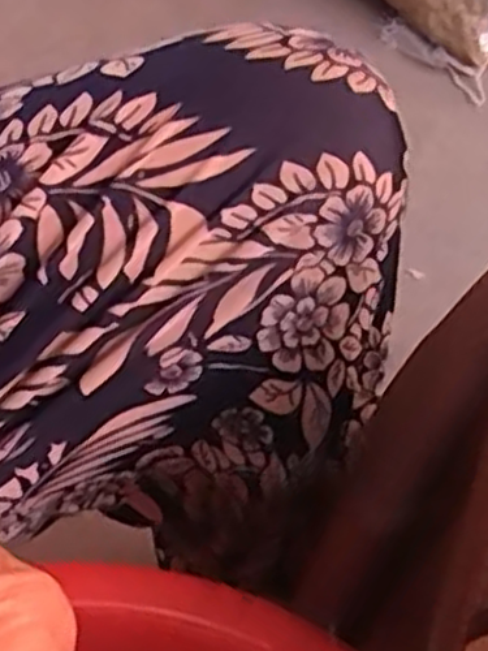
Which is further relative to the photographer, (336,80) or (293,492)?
(293,492)

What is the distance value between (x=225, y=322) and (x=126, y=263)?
0.134ft

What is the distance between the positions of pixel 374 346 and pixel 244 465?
0.253 ft

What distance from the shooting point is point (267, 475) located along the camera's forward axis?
366mm

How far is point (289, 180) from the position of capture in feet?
0.932

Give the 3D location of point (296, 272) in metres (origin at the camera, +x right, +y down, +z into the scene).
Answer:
(0.017, -0.018, 0.299)

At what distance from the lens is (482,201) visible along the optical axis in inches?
32.62

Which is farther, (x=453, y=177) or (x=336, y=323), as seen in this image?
(x=453, y=177)

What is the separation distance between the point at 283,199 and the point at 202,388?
7.9 centimetres

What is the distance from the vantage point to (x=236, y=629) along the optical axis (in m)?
0.302

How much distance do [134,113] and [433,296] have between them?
593 mm

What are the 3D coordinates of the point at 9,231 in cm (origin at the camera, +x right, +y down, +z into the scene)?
(-7.0, -2.8, 26.3)

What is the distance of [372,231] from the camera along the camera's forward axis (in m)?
0.308

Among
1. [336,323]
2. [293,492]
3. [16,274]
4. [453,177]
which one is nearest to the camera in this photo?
[16,274]

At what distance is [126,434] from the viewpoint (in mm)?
318

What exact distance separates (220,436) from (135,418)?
59mm

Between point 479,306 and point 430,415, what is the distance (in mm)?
53

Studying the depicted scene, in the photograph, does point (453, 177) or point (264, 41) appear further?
point (453, 177)

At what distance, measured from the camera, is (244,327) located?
30.7cm

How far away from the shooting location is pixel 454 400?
1.093 ft

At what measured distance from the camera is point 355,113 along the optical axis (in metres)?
0.295

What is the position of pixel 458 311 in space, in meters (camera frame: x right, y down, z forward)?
(0.078, -0.005, 0.325)

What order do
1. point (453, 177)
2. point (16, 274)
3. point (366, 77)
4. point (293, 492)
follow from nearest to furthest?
point (16, 274) → point (366, 77) → point (293, 492) → point (453, 177)
